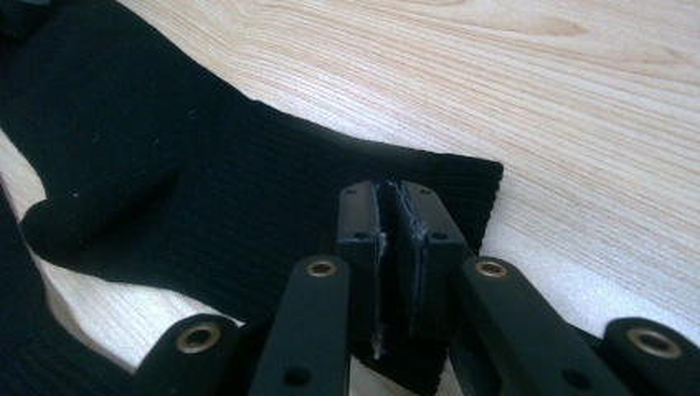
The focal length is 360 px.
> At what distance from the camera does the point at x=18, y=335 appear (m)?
Around 0.115 meters
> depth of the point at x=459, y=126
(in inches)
Around 5.2 inches
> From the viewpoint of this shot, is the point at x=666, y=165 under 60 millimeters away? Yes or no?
No
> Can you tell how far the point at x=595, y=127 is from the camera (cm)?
Around 12.4 centimeters
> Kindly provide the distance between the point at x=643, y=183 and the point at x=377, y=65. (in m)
Around 0.104 meters
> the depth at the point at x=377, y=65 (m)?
Around 0.151 meters
